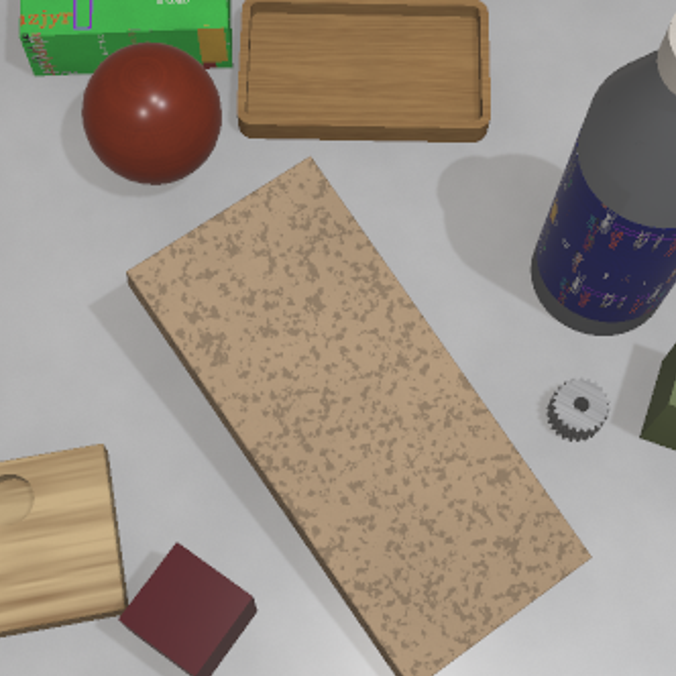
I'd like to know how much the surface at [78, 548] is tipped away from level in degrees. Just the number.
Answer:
0
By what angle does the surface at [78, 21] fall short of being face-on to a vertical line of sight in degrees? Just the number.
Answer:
1
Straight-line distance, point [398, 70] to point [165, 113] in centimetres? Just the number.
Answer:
11.8
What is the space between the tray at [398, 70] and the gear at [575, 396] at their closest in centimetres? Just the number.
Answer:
11.8
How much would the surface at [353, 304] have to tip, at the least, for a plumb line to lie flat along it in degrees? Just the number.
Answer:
78
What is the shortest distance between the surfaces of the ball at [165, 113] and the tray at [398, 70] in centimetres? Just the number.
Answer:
1.1
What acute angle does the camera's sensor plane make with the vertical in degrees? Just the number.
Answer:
68
